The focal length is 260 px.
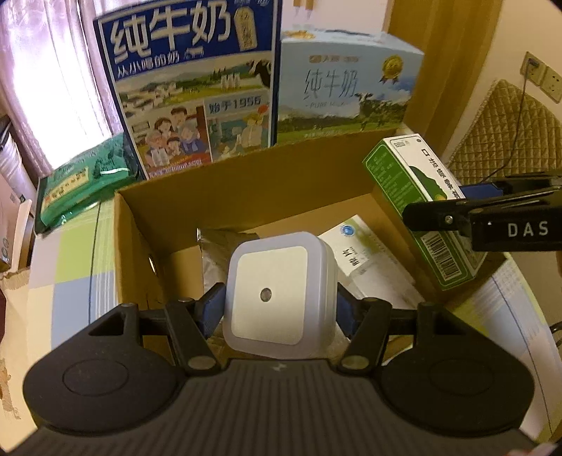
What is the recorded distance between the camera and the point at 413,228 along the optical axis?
0.159 metres

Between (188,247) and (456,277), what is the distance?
0.970 ft

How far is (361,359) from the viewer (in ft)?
0.199

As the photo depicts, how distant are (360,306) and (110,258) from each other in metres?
0.339

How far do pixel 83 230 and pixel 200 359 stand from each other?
39.5cm

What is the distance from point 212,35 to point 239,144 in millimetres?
185

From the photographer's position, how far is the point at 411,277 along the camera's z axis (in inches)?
11.66

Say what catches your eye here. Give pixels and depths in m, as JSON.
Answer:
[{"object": "open cardboard box", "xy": [245, 182], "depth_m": 0.273}, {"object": "desk", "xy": [70, 266], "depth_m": 0.292}, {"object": "white packet", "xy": [355, 253], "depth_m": 0.306}, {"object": "white night light", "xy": [277, 294], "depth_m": 0.123}]

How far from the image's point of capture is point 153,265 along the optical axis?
27.1cm

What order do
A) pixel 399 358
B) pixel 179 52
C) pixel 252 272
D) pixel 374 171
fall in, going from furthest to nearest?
1. pixel 179 52
2. pixel 374 171
3. pixel 252 272
4. pixel 399 358

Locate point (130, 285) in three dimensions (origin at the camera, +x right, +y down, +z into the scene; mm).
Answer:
(-115, 47, 175)

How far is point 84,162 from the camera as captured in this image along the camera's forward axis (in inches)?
13.55

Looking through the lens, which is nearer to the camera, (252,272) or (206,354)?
(206,354)

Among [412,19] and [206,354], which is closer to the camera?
[206,354]

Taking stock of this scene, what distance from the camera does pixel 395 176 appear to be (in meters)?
0.167

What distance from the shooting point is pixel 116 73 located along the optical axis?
9.07 inches

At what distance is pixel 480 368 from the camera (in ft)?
0.147

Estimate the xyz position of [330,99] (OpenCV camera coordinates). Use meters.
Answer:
(0.082, -0.200, 0.378)
